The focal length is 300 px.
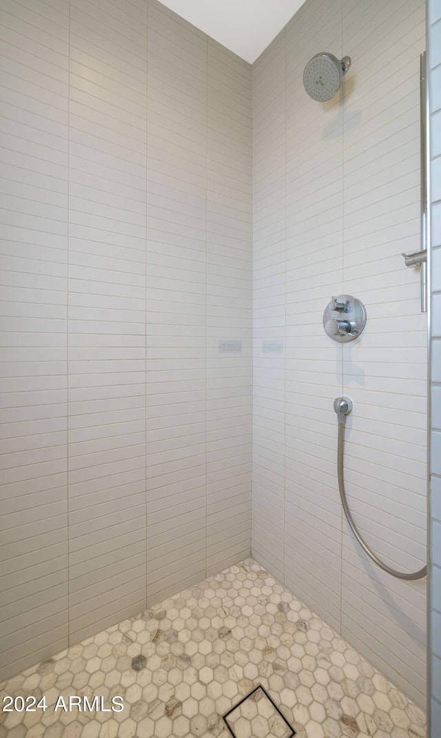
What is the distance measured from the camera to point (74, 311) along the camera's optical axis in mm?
1138

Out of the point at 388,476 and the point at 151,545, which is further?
the point at 151,545

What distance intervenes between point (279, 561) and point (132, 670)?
0.74 metres

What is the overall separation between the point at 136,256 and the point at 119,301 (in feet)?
0.69

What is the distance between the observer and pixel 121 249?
1.23 metres

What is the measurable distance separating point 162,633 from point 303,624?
0.58 metres

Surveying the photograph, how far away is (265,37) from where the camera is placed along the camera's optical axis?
1435 mm

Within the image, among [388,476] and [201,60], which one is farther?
[201,60]

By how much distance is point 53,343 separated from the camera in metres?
1.10

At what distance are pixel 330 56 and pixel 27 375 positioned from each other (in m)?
1.46

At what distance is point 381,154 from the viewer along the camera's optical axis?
3.28 ft

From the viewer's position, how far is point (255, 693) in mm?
987

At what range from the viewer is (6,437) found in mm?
1027

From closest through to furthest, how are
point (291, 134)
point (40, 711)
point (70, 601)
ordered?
point (40, 711) → point (70, 601) → point (291, 134)

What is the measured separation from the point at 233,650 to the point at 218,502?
1.83 ft

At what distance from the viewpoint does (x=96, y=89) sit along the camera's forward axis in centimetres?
116

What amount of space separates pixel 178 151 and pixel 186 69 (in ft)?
1.27

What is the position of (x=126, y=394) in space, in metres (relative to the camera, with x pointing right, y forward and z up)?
(-0.40, 1.26, -0.11)

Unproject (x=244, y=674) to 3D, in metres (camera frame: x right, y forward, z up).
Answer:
(0.09, 1.04, -1.07)

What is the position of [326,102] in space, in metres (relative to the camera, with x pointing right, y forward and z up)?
(0.43, 1.19, 1.06)

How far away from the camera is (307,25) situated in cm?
126

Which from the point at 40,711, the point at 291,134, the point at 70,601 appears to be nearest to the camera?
the point at 40,711
